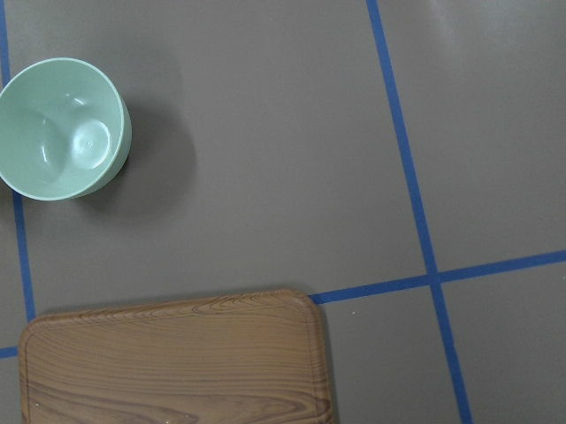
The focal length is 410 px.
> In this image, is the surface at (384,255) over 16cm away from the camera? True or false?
true
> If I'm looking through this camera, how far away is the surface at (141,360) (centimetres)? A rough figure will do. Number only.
39
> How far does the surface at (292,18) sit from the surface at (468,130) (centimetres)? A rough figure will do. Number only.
21
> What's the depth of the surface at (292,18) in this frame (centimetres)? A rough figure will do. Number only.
42
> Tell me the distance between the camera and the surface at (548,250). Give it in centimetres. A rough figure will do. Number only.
37
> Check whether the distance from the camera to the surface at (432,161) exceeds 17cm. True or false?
true
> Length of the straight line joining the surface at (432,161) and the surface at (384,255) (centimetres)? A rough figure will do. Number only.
10
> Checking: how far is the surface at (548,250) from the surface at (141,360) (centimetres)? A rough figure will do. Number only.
39
